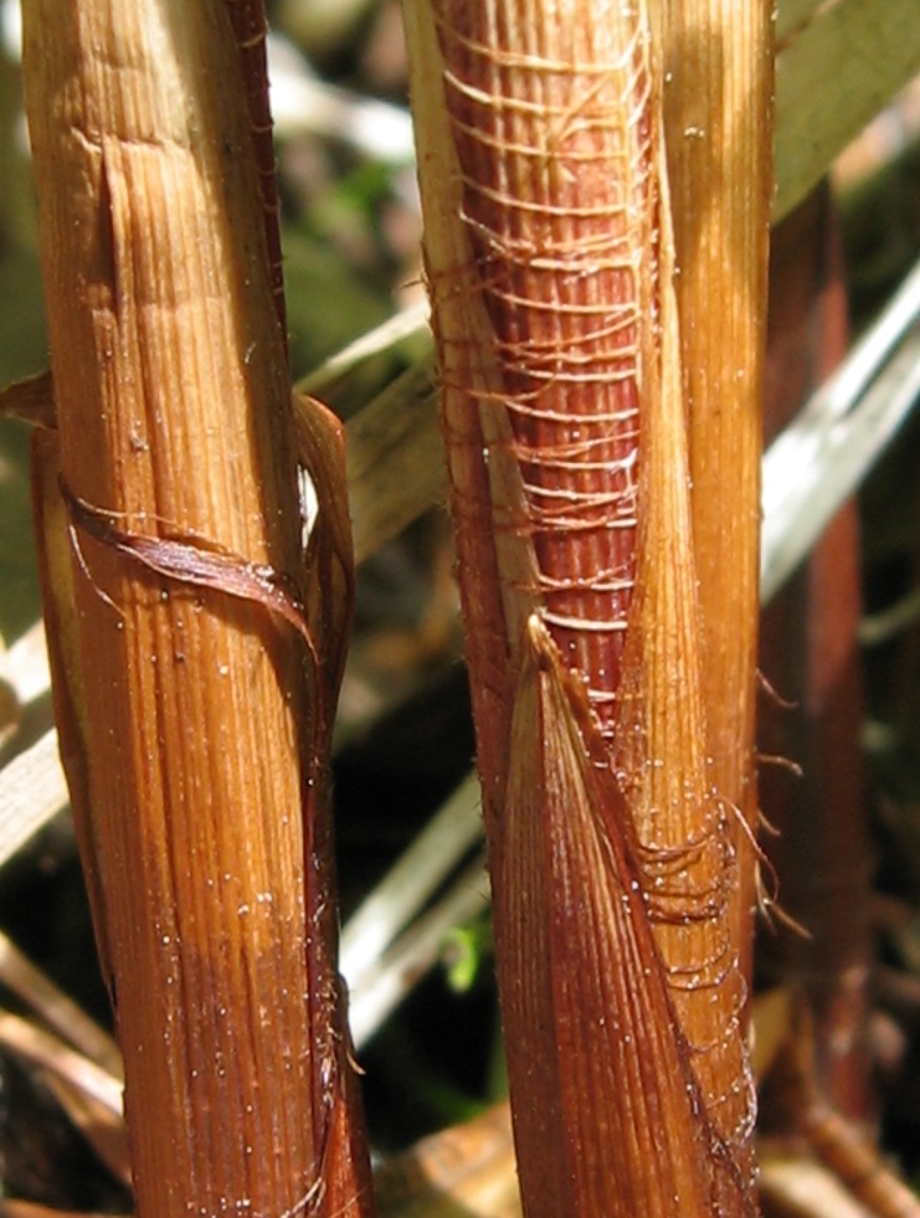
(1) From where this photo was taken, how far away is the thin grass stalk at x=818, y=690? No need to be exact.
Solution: Approximately 10 cm.
